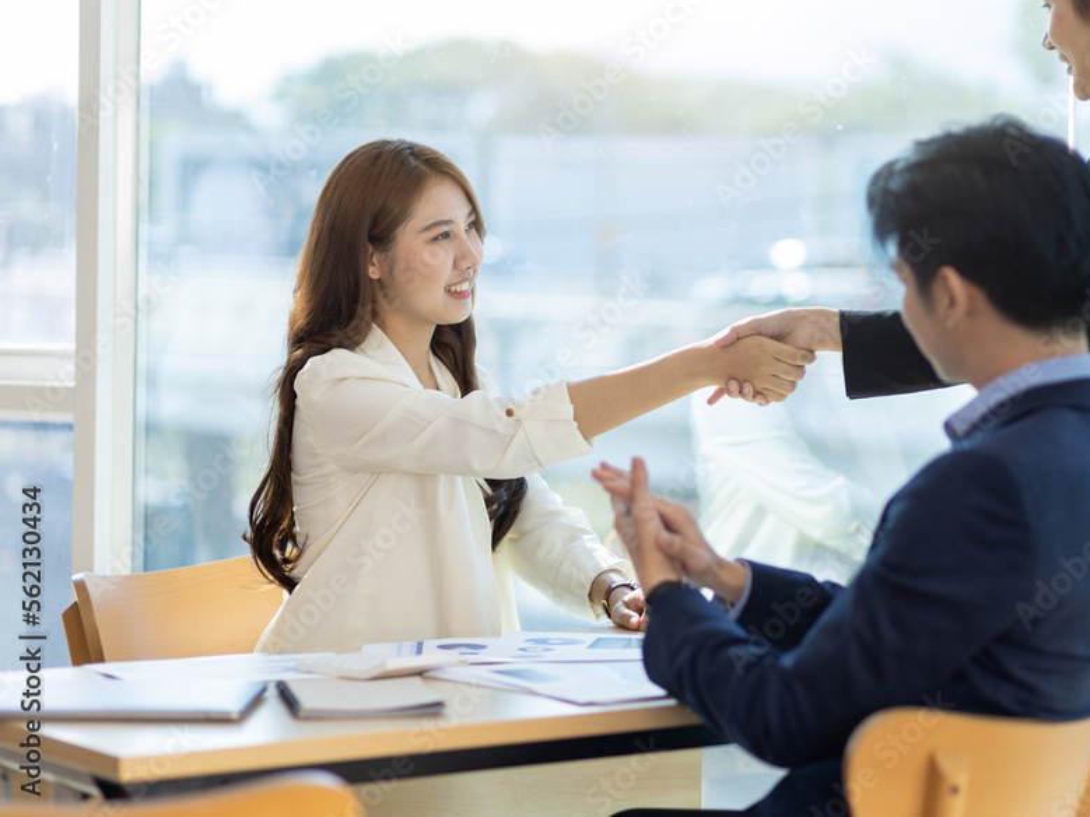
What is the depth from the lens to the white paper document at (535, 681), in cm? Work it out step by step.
Edges: (428, 675), (647, 675)
True size across the line of sight ≈ 25.7 cm
Size in the image = 647 − 428 = 219 px
Focal length ≈ 4170 px
Depth = focal length × true size ÷ size in the image = 4170 × 25.7 ÷ 219 = 489.4 cm
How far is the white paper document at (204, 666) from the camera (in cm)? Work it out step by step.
Edges: (79, 667), (296, 666)
True size across the line of sight ≈ 26.0 cm
Size in the image = √((296 − 79)² + (667 − 666)²) = 217 px
Depth = focal length × true size ÷ size in the image = 4170 × 26.0 ÷ 217 = 499.6 cm
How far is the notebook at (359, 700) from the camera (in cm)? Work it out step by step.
Edges: (283, 699), (441, 697)
True size across the line of sight ≈ 18.1 cm
Size in the image = √((441 − 283)² + (699 − 697)²) = 158 px
Depth = focal length × true size ÷ size in the image = 4170 × 18.1 ÷ 158 = 477.7 cm
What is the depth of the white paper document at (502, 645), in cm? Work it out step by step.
Edges: (364, 649), (641, 645)
True size across the line of sight ≈ 34.1 cm
Size in the image = √((641 − 364)² + (649 − 645)²) = 277 px
Depth = focal length × true size ÷ size in the image = 4170 × 34.1 ÷ 277 = 513.3 cm
